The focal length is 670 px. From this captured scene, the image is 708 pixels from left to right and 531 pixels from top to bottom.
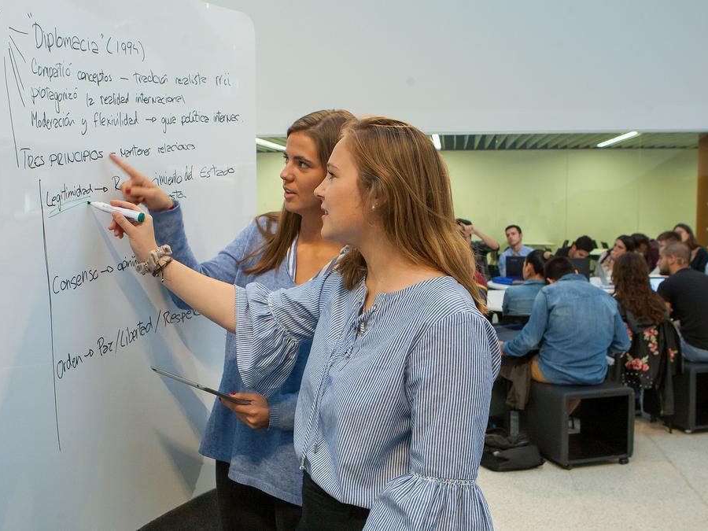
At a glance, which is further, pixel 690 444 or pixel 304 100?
pixel 304 100

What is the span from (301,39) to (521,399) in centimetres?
458

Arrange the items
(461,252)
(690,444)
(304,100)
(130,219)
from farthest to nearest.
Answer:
(304,100) → (690,444) → (130,219) → (461,252)

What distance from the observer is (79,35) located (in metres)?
1.31

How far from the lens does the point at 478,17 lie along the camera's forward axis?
7.03m

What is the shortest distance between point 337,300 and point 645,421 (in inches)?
169

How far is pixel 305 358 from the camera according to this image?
60.4 inches

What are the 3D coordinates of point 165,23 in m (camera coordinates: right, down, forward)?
(-0.46, -0.59, 1.59)

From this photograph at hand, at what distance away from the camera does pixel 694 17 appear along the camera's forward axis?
7.08 m

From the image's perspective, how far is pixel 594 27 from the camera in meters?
7.04

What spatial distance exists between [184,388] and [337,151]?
0.94 meters

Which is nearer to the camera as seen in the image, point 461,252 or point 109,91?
point 461,252

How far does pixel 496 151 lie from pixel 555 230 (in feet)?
3.48

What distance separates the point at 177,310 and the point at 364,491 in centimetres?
86

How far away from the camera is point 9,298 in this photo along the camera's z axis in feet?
3.74

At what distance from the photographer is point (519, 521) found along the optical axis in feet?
10.6

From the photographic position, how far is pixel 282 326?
53.4 inches

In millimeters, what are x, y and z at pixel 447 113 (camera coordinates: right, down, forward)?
(962, -1575, 6993)

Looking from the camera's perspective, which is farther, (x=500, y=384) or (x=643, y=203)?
(x=643, y=203)

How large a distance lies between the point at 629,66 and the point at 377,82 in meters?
2.59

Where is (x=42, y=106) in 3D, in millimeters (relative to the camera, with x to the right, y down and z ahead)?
(-579, -296, 1214)

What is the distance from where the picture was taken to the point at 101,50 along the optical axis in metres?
1.38

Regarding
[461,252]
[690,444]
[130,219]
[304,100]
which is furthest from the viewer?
[304,100]
